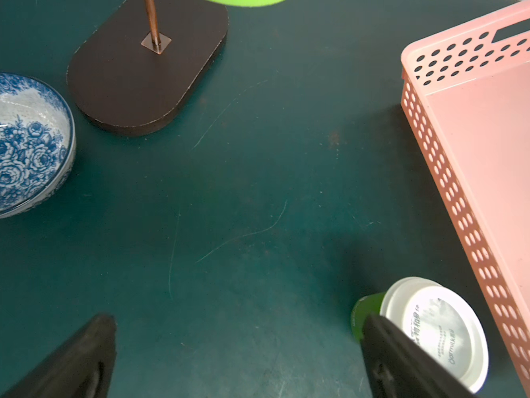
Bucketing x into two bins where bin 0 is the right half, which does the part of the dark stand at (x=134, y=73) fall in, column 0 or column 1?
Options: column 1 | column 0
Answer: column 1
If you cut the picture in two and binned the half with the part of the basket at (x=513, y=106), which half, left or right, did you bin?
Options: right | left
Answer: right
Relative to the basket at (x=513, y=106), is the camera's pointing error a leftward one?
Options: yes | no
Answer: yes
